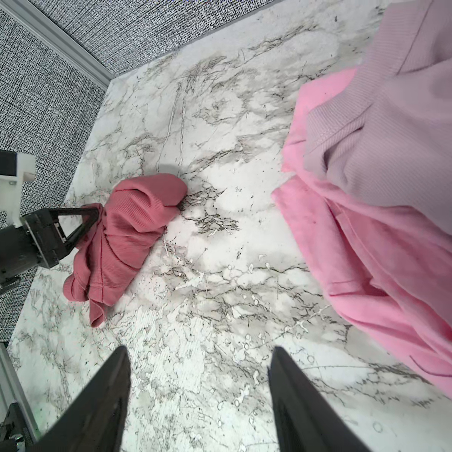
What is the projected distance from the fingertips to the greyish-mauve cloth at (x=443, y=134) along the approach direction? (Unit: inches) Close to 2.9 in.
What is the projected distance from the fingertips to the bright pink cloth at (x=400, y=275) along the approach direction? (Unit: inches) Close to 2.4 in.
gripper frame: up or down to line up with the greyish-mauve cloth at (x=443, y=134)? Shift up.
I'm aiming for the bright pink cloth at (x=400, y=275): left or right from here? Right, as far as I can tell.
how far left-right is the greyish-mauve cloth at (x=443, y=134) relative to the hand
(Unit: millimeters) Approximately 128 mm right.
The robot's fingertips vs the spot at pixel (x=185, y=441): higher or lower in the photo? The robot's fingertips are higher in the photo.
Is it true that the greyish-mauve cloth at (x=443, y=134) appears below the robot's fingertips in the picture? No.
